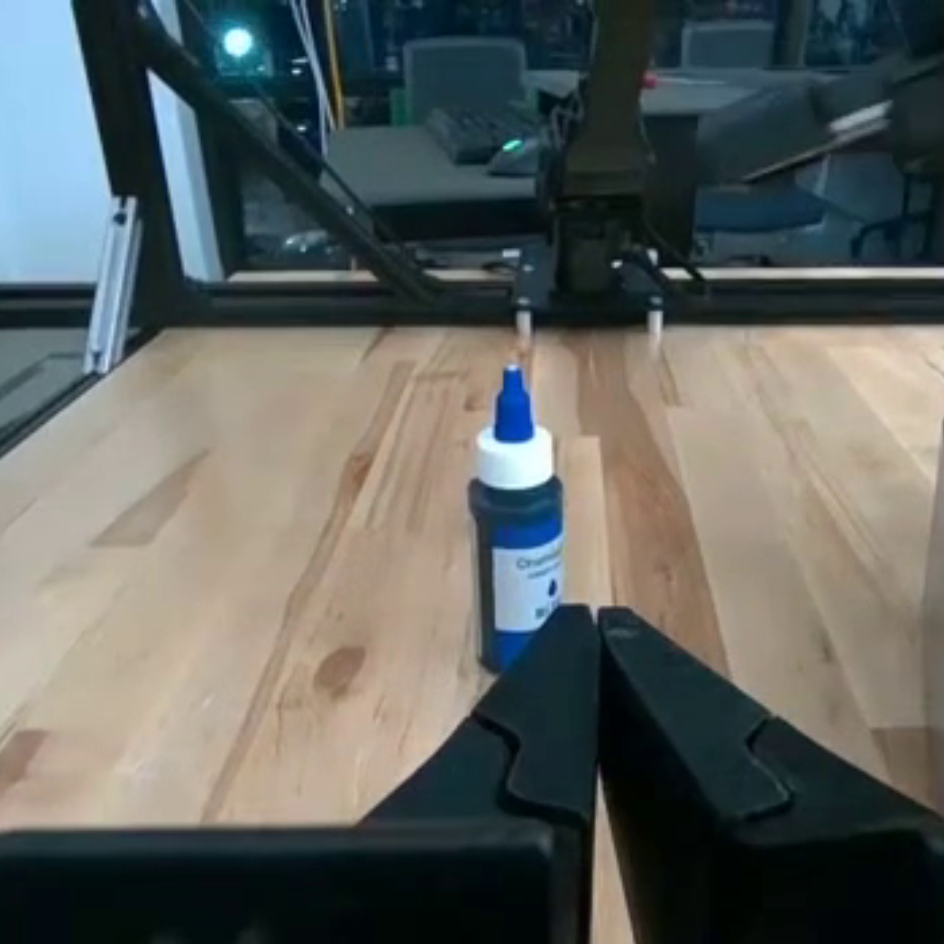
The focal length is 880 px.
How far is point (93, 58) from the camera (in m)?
0.652
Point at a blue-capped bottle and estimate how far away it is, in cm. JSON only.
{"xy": [515, 555], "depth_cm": 31.4}
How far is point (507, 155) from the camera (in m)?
1.113
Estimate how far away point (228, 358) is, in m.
0.685
